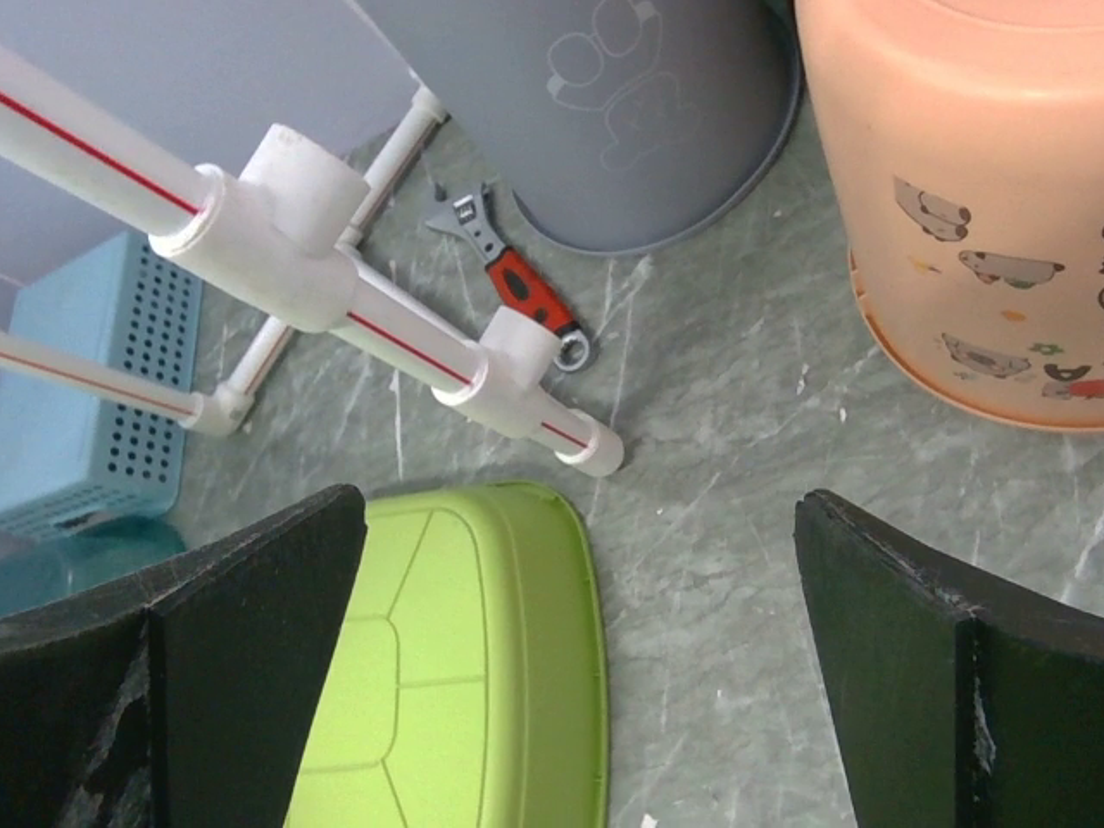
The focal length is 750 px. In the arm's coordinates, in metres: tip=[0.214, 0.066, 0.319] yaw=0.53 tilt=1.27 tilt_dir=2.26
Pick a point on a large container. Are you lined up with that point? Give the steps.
Large container: pixel (1073, 145)
Where the gripper would land if lowered vertically: (866, 623)
Gap right in the picture: about 0.110 m
Gap up in the picture: about 0.109 m
Picture right, in the arm's axes = (cos(yaw), sin(yaw)) = (cos(0.53), sin(0.53)) = (0.863, 0.506)
Picture up, in the arm's axes = (-sin(yaw), cos(yaw)) = (-0.506, 0.863)
Move = gap right * picture right + gap up * picture up = 0.110 * (0.863, 0.506) + 0.109 * (-0.506, 0.863) = (0.040, 0.150) m
New position = tip + move = (0.214, 0.066) + (0.040, 0.150) = (0.254, 0.216) m
Distance to move = sqrt(0.040^2 + 0.150^2) = 0.155 m
Lined up (within 0.02 m)? 0.155 >= 0.02, so no
